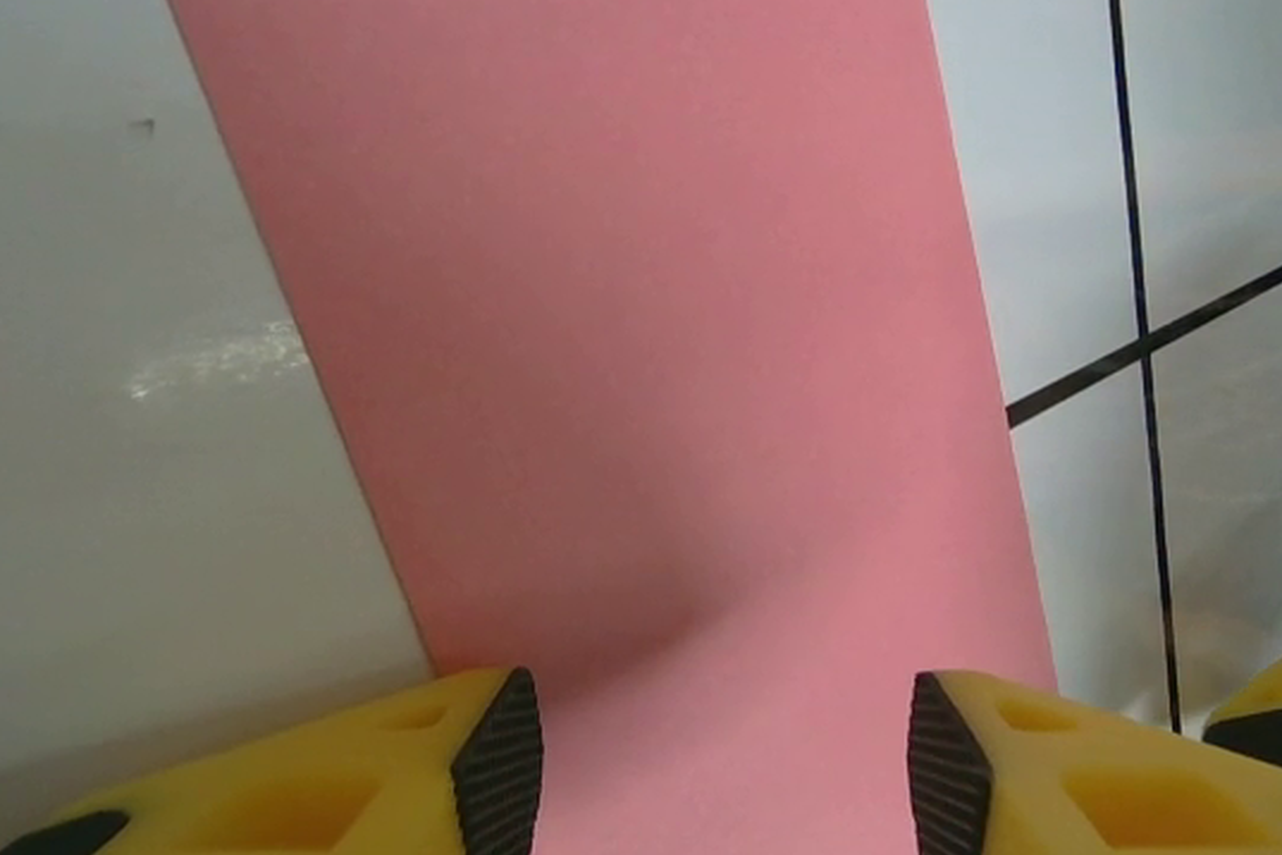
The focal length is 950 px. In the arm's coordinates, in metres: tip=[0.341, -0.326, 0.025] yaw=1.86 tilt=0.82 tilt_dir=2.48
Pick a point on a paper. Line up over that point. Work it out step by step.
Paper: pixel (643, 340)
Going straight down, the gripper lands at: (629, 670)
Offset right in the image: about 0.001 m
Offset up in the image: about 0.037 m
Image right, in the arm's axes = (cos(yaw), sin(yaw)) = (cos(1.86), sin(1.86)) = (-0.285, 0.958)
Image up, in the arm's axes = (-sin(yaw), cos(yaw)) = (-0.958, -0.285)
Move = offset right * image right + offset up * image up = 0.001 * (-0.285, 0.958) + 0.037 * (-0.958, -0.285) = (-0.036, -0.010) m
Target = tip + move = (0.341, -0.326) + (-0.036, -0.010) = (0.305, -0.336) m
Distance to move = sqrt((-0.036)^2 + (-0.010)^2) = 0.037 m
Lined up already (within 0.02 m)? 0.037 >= 0.02, so no
